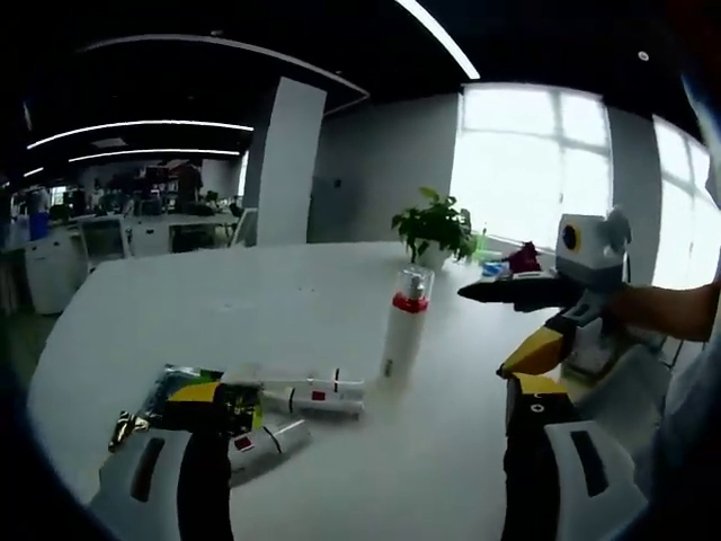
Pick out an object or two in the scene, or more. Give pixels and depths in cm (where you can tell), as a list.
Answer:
- white pump bottle (403, 327): 28.3 cm
- big white round worktop (158, 303)
- potted plant (438, 228): 94.7 cm

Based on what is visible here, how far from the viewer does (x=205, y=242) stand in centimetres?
321.4

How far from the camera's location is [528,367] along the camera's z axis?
0.117 meters

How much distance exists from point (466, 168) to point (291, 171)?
2046mm

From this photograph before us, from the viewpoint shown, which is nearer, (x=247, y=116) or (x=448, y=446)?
(x=448, y=446)

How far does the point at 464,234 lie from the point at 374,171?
237.2cm

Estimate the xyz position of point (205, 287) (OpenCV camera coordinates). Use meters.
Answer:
(-0.420, 0.046, 0.522)

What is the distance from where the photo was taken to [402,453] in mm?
196

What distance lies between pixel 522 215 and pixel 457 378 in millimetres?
2226

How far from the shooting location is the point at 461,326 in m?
0.516

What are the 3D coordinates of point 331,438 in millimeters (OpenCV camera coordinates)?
(-37, 181, 208)

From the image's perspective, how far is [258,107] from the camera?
96.89 inches

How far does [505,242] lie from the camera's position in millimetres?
2014

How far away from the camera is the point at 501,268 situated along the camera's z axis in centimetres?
101.6

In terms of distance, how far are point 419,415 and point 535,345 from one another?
0.196m

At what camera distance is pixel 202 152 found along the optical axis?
387.2cm

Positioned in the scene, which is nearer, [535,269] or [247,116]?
[535,269]

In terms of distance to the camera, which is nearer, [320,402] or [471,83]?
[320,402]
